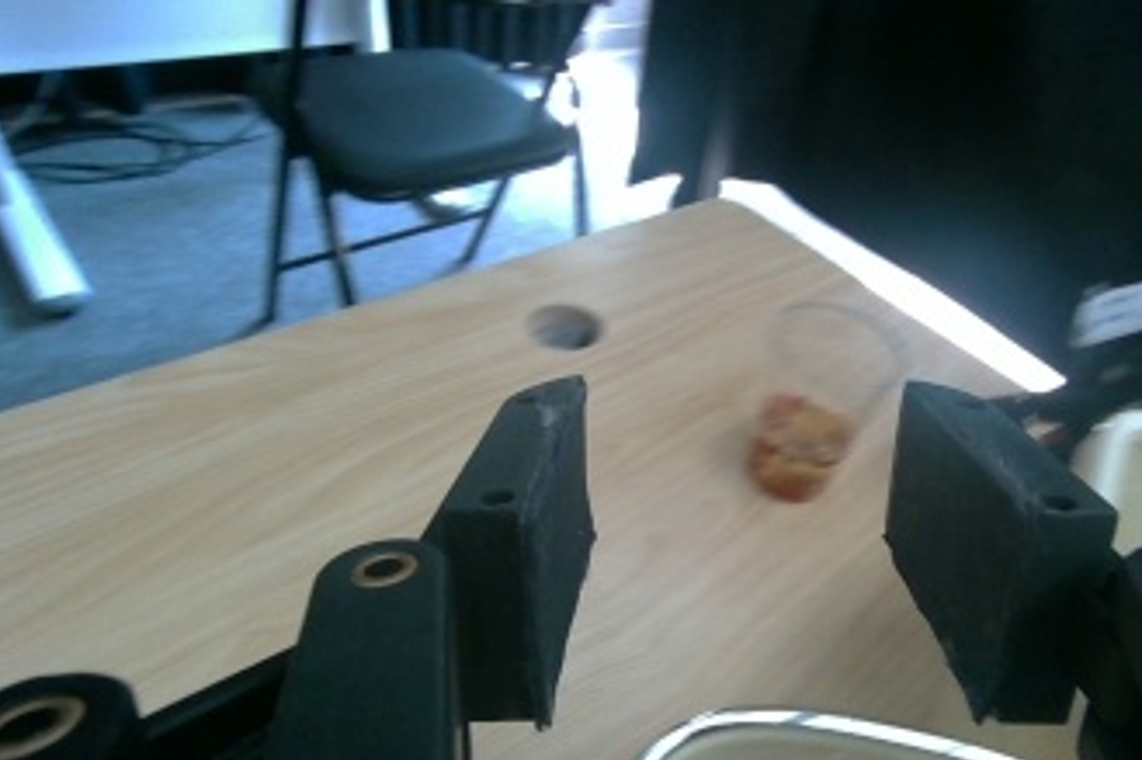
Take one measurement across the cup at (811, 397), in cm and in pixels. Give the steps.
Physical size ≈ 5.7 cm
Edge pixels: (768, 368), (857, 429)
Size in the image = √((857 - 768)² + (429 - 368)²) = 108 px
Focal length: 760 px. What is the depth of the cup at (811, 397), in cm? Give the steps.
Distance from the camera = focal length · physical size / size in the image = 760 · 5.7 / 108 = 40.1 cm
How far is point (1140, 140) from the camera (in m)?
1.122
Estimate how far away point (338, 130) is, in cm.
98.6
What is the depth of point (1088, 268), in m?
1.241
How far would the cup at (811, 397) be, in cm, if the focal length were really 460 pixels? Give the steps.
Distance from the camera = focal length · physical size / size in the image = 460 · 5.7 / 108 = 24.3 cm
